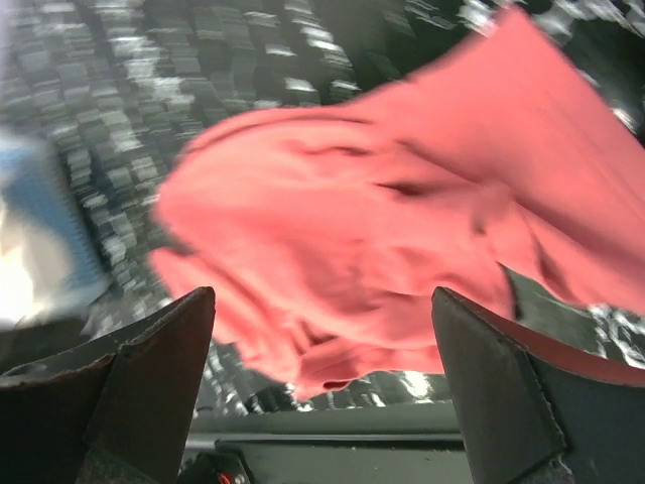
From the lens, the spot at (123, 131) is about 0.505 meters away.
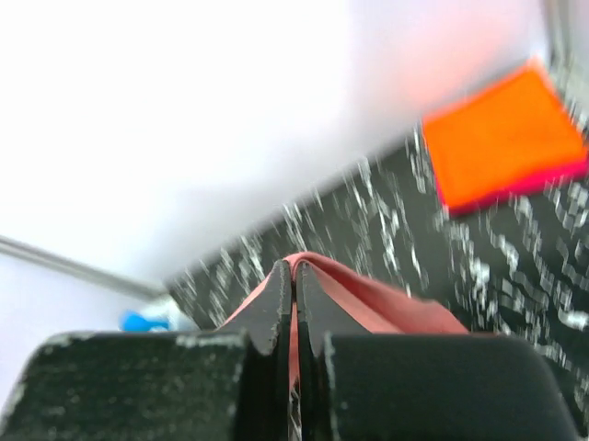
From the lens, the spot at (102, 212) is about 0.837 meters away.
